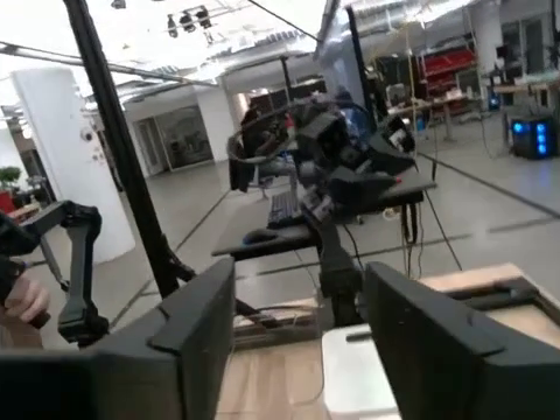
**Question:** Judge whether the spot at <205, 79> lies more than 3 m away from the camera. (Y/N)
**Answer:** Y

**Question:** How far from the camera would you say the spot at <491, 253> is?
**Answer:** Close to 2.63 m.

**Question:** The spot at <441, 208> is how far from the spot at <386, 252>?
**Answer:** I'd say 0.96 m.

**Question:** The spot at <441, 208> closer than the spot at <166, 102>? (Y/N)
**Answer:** Y

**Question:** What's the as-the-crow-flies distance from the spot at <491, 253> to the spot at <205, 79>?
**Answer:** Looks like 4.06 m.

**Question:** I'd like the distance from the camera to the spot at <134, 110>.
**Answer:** Its depth is about 5.06 m.

